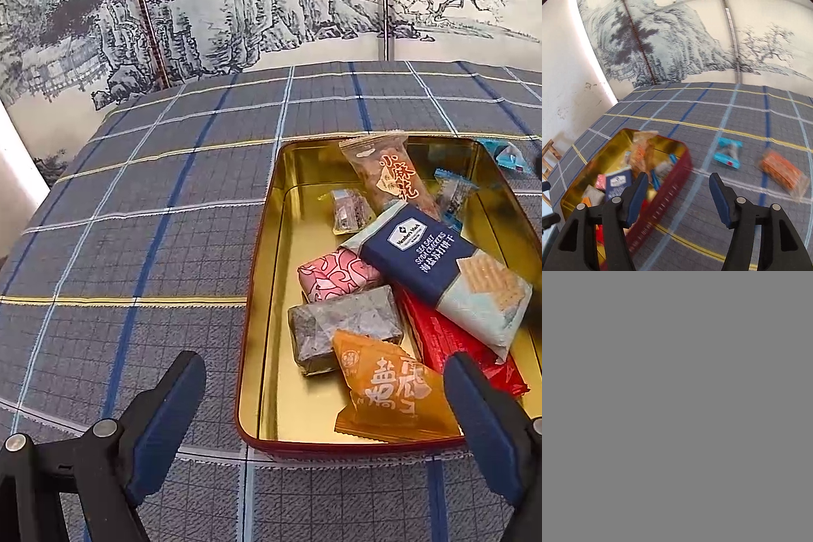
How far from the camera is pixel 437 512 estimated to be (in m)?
0.14

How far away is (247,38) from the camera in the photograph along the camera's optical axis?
1.999ft

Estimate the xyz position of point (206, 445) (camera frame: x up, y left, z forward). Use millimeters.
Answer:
(-102, 41, 187)

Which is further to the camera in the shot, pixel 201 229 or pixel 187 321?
pixel 201 229

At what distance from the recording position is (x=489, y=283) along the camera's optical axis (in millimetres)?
180

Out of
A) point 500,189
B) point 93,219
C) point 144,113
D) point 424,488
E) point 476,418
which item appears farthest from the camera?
point 144,113

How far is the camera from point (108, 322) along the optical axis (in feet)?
0.85

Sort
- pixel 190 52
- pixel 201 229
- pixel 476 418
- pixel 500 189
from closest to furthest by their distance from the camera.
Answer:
pixel 476 418
pixel 500 189
pixel 201 229
pixel 190 52

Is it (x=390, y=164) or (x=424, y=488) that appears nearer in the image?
(x=424, y=488)

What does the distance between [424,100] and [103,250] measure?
433mm

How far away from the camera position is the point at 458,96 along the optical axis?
1.311 feet

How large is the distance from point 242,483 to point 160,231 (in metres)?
0.23

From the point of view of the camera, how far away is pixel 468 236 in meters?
0.24

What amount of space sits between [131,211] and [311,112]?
9.88 inches

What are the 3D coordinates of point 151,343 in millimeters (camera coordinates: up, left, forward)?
(-52, 87, 240)

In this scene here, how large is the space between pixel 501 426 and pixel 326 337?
0.406ft

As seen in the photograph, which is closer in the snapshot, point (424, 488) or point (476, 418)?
point (476, 418)

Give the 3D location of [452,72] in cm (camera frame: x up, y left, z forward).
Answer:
(34.2, -29.7, 46.5)

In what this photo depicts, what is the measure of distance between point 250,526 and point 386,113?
43.7 centimetres

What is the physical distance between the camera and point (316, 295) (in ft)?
0.69

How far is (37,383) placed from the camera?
234 millimetres

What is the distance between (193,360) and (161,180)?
315mm

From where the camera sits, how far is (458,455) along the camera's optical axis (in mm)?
151
